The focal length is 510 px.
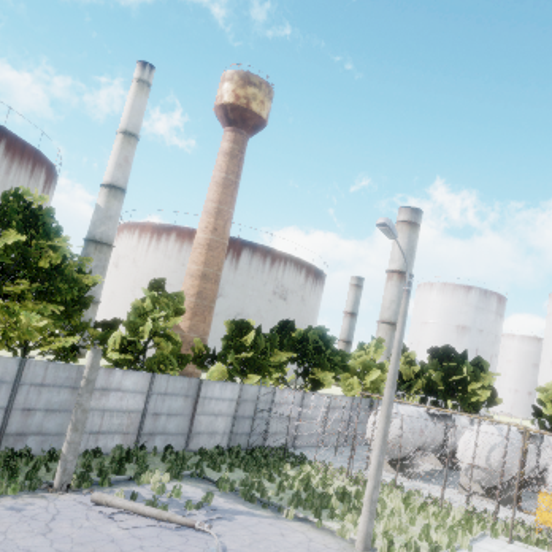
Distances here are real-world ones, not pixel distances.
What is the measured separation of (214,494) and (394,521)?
6.92 metres

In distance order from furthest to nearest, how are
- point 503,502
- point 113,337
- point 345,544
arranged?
point 113,337
point 503,502
point 345,544

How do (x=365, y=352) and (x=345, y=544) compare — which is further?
(x=365, y=352)

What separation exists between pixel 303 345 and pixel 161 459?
16855 mm

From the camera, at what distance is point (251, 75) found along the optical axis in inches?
2834

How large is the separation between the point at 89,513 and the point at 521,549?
15.3m

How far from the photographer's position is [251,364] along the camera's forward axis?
32.1 metres

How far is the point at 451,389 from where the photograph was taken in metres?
40.6

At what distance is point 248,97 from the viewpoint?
2815 inches

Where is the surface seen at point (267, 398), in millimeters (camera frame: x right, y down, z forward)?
(-310, 7248, 29796)

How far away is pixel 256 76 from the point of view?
7212 centimetres

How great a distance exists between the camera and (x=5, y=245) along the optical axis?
2060cm

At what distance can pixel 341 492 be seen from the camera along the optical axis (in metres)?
22.4

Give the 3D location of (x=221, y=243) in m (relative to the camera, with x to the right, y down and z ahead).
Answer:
(-6.64, -4.10, 70.36)

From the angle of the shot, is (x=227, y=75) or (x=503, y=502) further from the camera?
(x=227, y=75)

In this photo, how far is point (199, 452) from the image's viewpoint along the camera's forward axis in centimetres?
2637

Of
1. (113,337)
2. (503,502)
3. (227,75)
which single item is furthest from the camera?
(227,75)

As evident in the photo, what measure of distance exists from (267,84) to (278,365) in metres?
50.3

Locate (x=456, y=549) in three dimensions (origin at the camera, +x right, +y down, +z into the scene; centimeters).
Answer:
(636, 969, 1659)

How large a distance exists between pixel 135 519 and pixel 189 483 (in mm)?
5254

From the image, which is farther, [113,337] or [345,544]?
[113,337]

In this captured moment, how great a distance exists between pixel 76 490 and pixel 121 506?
7.66ft

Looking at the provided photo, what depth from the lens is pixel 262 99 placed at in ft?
238
